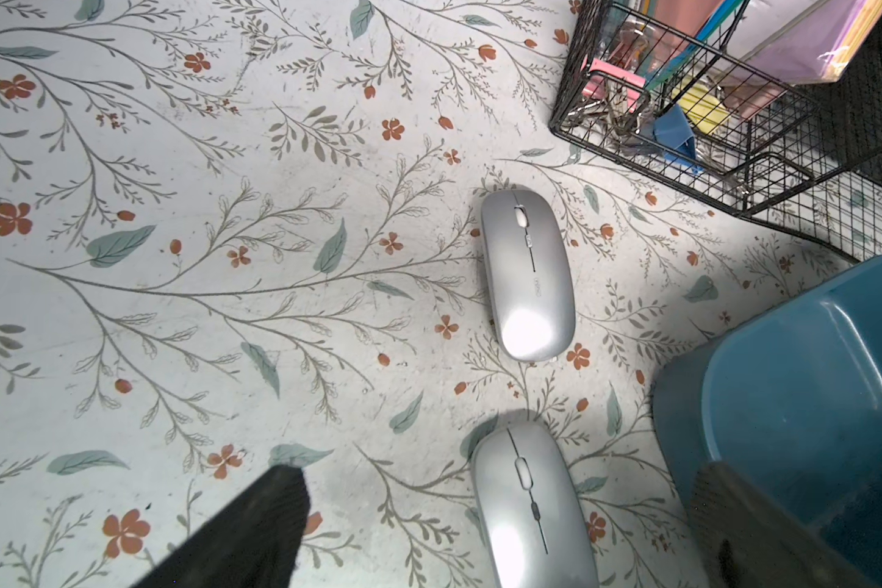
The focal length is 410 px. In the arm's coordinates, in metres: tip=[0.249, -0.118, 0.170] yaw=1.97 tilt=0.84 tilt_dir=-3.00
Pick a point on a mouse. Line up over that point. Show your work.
Mouse: at (528, 504)
Going straight down, the gripper lands at: (415, 435)
Gap right in the picture ≈ 0.060 m
Gap up in the picture ≈ -0.032 m
Picture right, in the arm's axes = (cos(yaw), sin(yaw)) = (cos(1.97), sin(1.97)) = (-0.389, 0.921)
Picture up, in the arm's axes = (-sin(yaw), cos(yaw)) = (-0.921, -0.389)
Move = gap right * picture right + gap up * picture up = 0.060 * (-0.389, 0.921) + (-0.032) * (-0.921, -0.389) = (0.006, 0.068) m
New position = tip + move = (0.249, -0.118) + (0.006, 0.068) = (0.255, -0.050) m
Length of the move = sqrt(0.006^2 + 0.068^2) = 0.068 m
Lined up before the move (within 0.02 m)? 0.068 >= 0.02, so no
